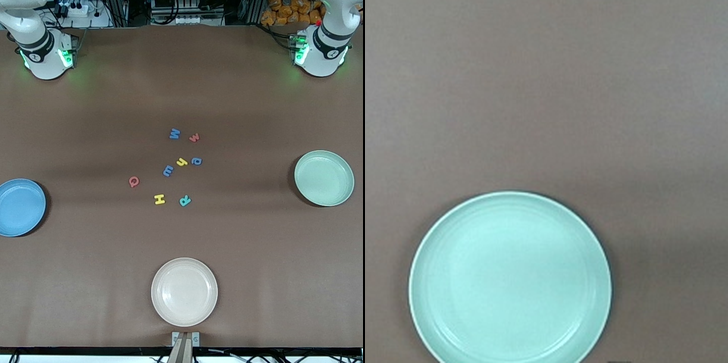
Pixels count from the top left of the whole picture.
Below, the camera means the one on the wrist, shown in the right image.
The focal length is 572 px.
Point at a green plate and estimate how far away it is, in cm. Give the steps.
Pixel: (509, 290)
Edge pixels: (408, 290), (612, 290)
Apparent size = 612 - 408 = 204 px
Actual size ≈ 20.2 cm
Depth = focal length * actual size / apparent size = 572 * 20.2 / 204 = 56.6 cm
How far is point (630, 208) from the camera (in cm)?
58.1
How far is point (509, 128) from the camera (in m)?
0.576
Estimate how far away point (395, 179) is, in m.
0.581
